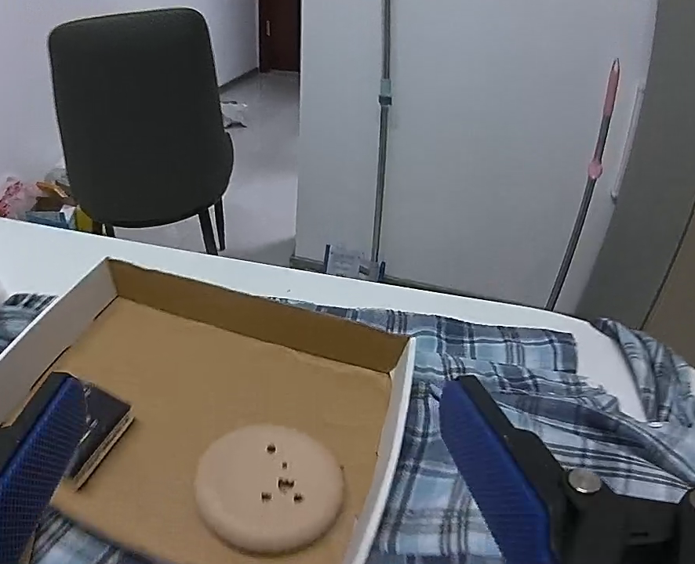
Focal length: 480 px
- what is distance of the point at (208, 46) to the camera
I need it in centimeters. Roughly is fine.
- 91 centimeters
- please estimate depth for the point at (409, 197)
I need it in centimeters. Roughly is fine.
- 141 centimeters
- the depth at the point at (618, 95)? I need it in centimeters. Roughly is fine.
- 107 centimeters
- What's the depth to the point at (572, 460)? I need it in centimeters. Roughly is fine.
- 27 centimeters
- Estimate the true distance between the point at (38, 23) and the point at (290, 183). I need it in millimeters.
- 1425 millimeters
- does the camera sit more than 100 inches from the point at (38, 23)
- no
